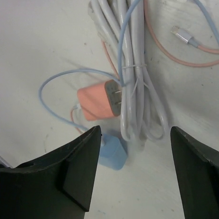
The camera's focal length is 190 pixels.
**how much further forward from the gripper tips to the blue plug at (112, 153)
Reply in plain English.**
The fingertips would come level with the blue plug at (112, 153) after a forward move of 0.013 m.

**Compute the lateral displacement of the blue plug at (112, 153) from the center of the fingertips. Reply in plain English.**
The TCP must translate sideways to align with the blue plug at (112, 153), by 0.026 m to the left.

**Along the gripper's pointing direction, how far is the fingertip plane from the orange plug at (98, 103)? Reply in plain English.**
Counting only the direction the gripper points, the orange plug at (98, 103) is ahead of the jaw tips by 0.055 m.

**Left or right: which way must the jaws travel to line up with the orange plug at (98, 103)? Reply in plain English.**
With respect to the fingers, the orange plug at (98, 103) is located on the left.

